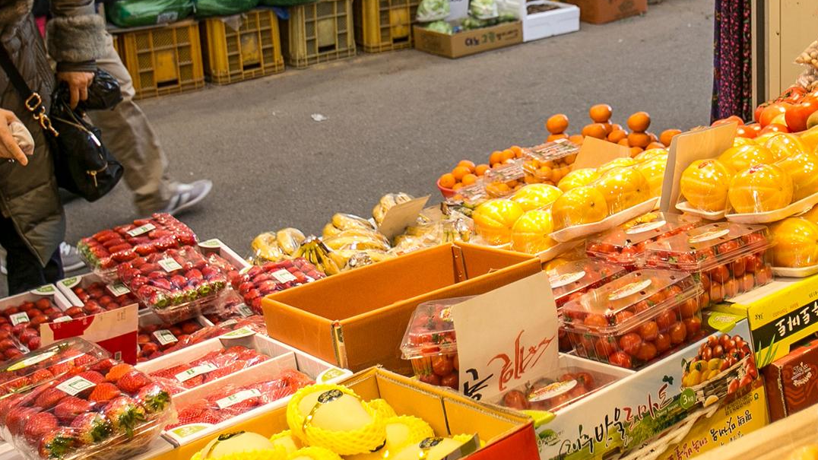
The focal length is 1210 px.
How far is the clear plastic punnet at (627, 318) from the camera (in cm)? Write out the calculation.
Endpoints: (561, 347), (702, 293)
Actual span: about 29.1 cm
Apparent span = sqrt((702 - 561)^2 + (347 - 293)^2) = 151 px
Depth = focal length * actual span / apparent span = 1210 * 29.1 / 151 = 233.2 cm
